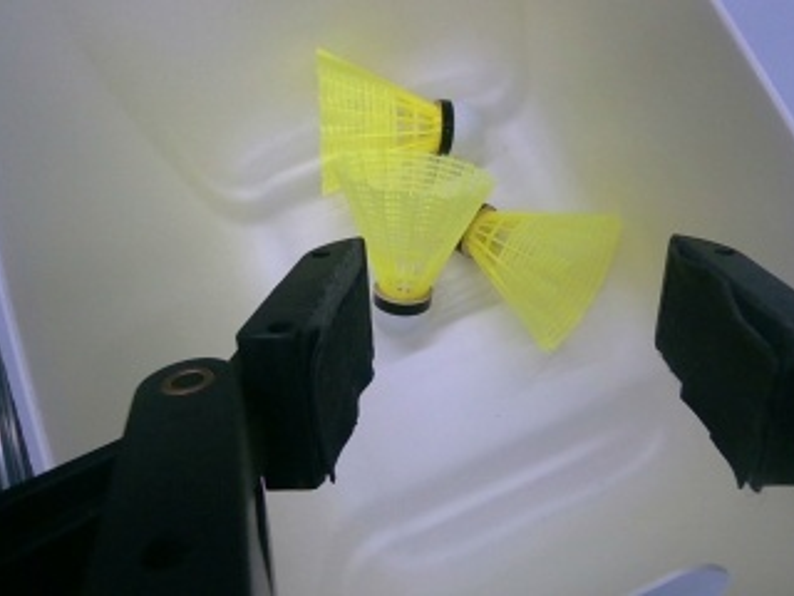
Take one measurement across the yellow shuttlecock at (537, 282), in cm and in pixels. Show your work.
True span ≈ 5.3 cm
Edges: (534, 338), (542, 214)
Span in the image = √((542 − 534)² + (338 − 214)²) = 124 px
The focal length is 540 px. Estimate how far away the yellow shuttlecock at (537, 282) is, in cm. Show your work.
Distance = focal length × true span ÷ span in the image = 540 × 5.3 ÷ 124 = 23.1 cm
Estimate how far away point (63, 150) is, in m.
0.167
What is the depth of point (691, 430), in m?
0.248
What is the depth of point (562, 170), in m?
0.270
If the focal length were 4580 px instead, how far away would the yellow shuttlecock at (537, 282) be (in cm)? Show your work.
Distance = focal length × true span ÷ span in the image = 4580 × 5.3 ÷ 124 = 195.8 cm
